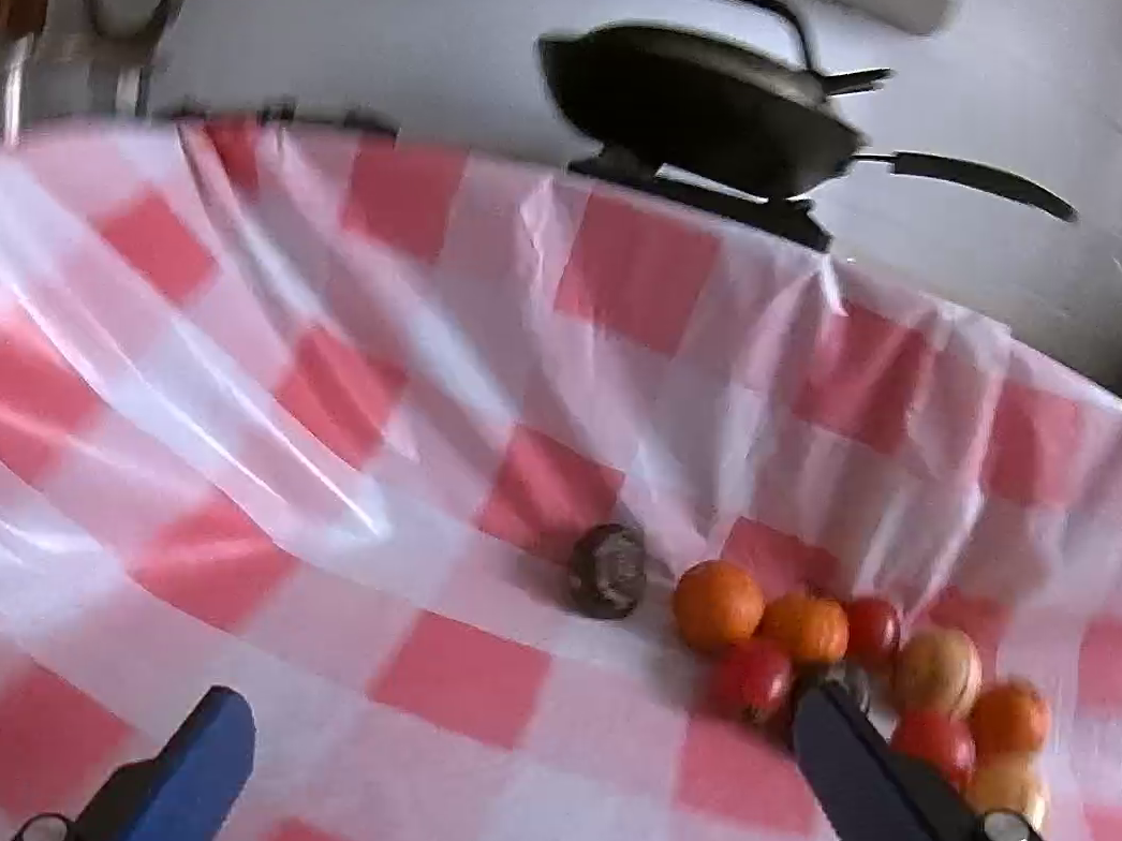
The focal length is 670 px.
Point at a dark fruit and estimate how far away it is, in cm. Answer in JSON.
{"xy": [610, 563], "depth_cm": 27.5}
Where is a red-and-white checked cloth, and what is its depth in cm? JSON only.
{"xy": [44, 443], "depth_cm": 18.8}
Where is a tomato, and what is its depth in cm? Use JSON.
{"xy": [753, 680], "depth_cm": 23.3}
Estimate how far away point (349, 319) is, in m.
0.288
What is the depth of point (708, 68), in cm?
37.9
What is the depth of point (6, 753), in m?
0.151
